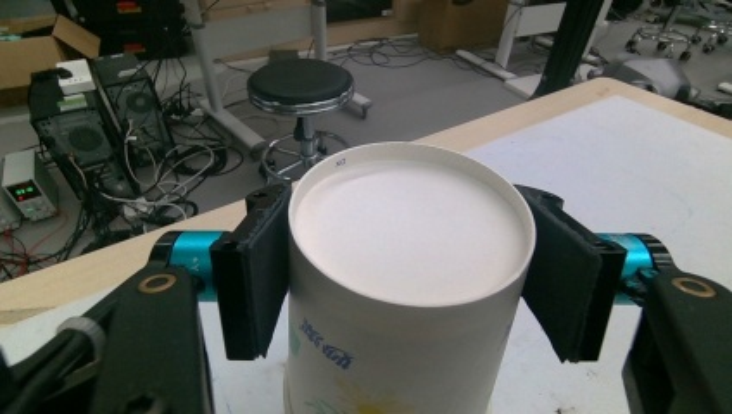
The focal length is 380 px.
Question: The point at (x=541, y=135) is how far from the camera? Use mm. Answer in a sentence.
Answer: In camera coordinates, the point at (x=541, y=135) has a depth of 481 mm.

Question: The point at (x=605, y=185) and the point at (x=109, y=76): how much farther off is the second one? Use mm. Answer in a sentence.
Answer: Along the optical axis, the point at (x=109, y=76) is offset behind the point at (x=605, y=185) by 879 mm.

Question: From where the camera stands, is the point at (x=47, y=157) or the point at (x=425, y=171) closer? Answer in a sentence.
Answer: Between the point at (x=47, y=157) and the point at (x=425, y=171), the one closer to the camera is the point at (x=425, y=171).

